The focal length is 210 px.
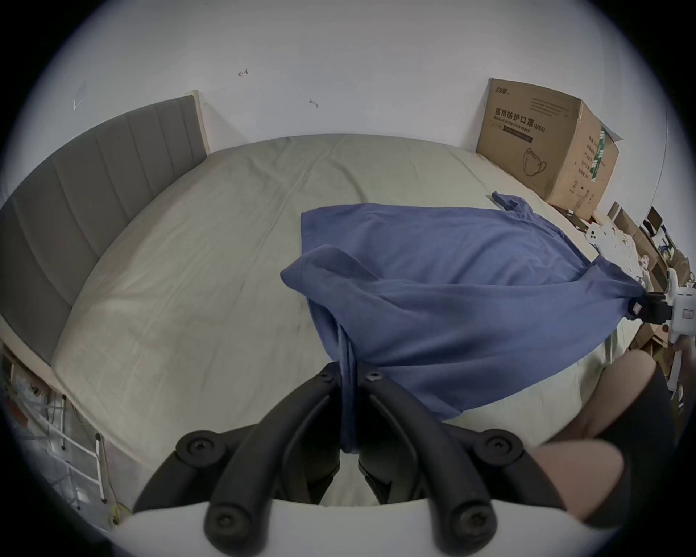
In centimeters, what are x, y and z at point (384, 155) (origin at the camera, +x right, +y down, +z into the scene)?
(11.8, -40.3, 58.4)

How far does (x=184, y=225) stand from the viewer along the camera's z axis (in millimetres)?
323

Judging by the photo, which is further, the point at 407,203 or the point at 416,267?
the point at 407,203

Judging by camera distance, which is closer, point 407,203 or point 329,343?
point 329,343

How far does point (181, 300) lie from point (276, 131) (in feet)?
3.255

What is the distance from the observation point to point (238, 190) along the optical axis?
1.328ft

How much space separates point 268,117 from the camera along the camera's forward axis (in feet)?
2.482

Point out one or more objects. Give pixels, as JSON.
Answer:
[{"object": "blue shirt", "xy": [452, 286]}]

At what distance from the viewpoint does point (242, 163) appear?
55.7cm

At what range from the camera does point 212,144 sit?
78.6 centimetres

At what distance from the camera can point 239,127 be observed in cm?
75.9

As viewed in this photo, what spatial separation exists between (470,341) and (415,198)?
31.0cm

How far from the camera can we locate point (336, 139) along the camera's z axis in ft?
2.469

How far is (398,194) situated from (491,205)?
24.4 cm

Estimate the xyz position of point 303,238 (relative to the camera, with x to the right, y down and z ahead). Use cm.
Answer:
(-6.3, -5.7, 28.0)

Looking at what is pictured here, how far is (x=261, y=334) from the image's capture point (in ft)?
0.612

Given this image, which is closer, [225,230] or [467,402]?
[467,402]

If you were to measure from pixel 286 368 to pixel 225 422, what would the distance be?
0.076 m
